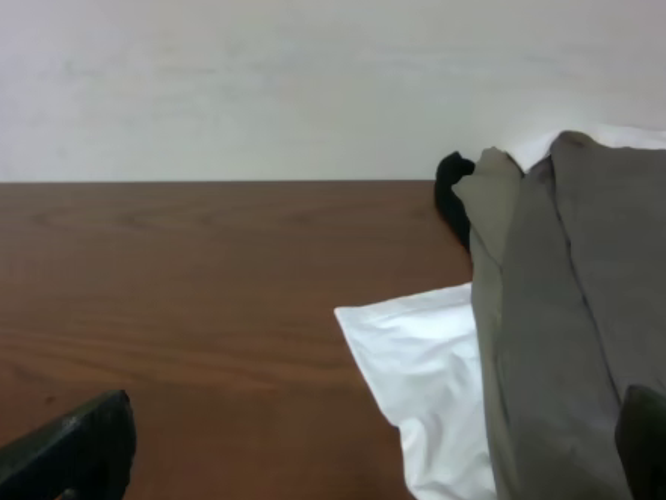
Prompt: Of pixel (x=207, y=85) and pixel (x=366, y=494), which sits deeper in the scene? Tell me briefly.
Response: Pixel (x=207, y=85), I'd say.

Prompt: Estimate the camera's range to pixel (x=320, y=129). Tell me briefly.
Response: 0.592 metres from the camera.

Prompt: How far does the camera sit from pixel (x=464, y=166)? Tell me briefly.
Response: Maybe 0.558 metres.

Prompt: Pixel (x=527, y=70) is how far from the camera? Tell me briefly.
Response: I'd say 0.518 metres.

